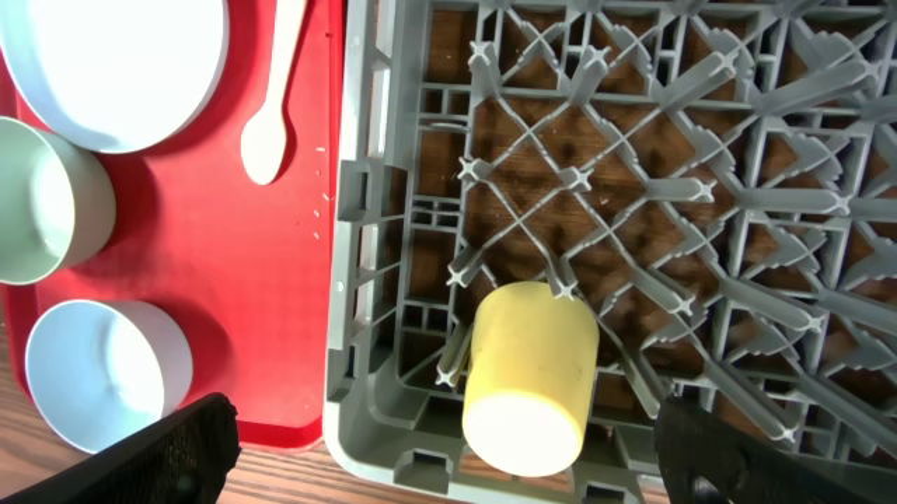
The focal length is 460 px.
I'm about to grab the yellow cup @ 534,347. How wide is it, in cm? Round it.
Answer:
It measures about 6 cm.
